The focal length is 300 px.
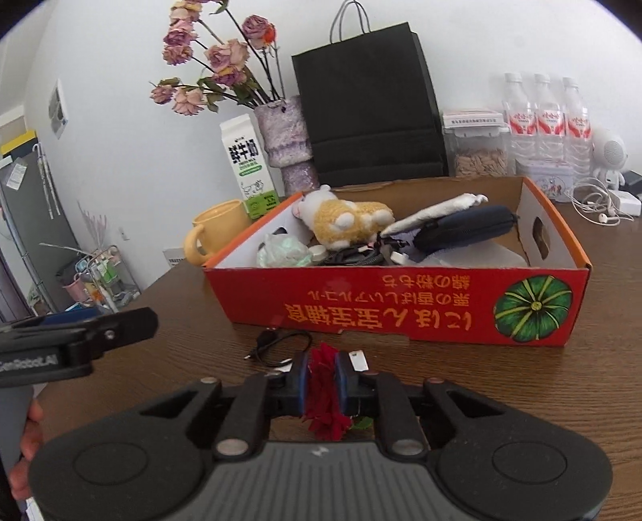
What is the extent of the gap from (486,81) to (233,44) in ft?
1.579

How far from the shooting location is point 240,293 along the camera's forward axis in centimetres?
27.3

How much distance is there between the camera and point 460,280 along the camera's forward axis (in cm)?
17.5

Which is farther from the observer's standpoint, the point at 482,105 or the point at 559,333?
the point at 482,105

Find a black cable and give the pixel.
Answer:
(281, 347)

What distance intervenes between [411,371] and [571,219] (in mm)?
358

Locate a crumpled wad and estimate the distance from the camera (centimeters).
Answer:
[284, 250], 29.9 centimeters

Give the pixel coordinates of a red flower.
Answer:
(325, 394)

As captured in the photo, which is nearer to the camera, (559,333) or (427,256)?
(559,333)

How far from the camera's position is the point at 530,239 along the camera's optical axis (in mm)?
265

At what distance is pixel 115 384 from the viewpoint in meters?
0.269

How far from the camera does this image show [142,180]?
1.047 metres

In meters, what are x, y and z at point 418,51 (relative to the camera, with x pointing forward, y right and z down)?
(0.356, 0.160, -0.394)

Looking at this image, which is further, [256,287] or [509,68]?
[509,68]

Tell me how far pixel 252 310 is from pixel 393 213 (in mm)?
239

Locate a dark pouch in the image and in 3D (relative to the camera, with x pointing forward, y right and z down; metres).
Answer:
(461, 233), at (0.214, 0.110, -0.044)

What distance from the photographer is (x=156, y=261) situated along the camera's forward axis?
1.352 m

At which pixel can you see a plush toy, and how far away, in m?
[345, 214], 0.334 m

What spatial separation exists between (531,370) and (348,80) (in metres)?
0.527

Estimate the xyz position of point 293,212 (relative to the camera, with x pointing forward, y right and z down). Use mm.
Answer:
(406, -39, -107)

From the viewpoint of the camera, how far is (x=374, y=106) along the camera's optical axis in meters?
0.452

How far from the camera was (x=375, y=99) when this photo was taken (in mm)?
443

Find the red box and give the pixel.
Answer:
(401, 312)
